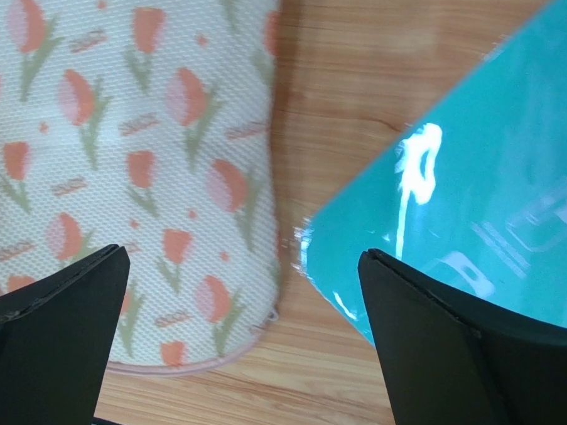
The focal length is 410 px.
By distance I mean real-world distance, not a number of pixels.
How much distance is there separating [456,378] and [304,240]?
0.546 feet

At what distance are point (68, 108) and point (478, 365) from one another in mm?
222

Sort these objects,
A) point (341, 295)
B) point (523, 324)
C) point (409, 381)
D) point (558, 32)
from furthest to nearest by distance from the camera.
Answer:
point (341, 295) → point (558, 32) → point (409, 381) → point (523, 324)

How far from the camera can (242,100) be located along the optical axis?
206mm

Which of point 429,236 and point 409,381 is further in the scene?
point 429,236

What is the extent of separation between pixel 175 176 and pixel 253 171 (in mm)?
43

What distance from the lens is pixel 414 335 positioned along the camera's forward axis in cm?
10.6

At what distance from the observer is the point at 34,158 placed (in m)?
0.219

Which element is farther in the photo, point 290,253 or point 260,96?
point 290,253

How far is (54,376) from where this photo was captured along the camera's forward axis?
3.57 inches

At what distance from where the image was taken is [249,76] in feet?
0.665

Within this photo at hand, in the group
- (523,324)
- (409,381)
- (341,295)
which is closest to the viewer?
(523,324)

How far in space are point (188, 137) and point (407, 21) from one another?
0.128 metres

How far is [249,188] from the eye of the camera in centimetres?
21.9

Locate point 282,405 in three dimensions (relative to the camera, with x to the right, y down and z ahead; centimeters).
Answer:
(-0.2, 13.4, 28.1)

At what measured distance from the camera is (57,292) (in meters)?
0.094

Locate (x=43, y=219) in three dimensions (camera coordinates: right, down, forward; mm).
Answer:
(-144, 4, 229)

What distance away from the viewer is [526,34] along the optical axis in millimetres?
208

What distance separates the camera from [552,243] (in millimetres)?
230

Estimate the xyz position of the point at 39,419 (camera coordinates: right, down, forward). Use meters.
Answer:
(-0.054, 0.046, 0.085)

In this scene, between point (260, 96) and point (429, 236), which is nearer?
point (260, 96)

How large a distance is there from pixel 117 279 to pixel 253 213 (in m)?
0.099

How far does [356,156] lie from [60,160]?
0.169 m
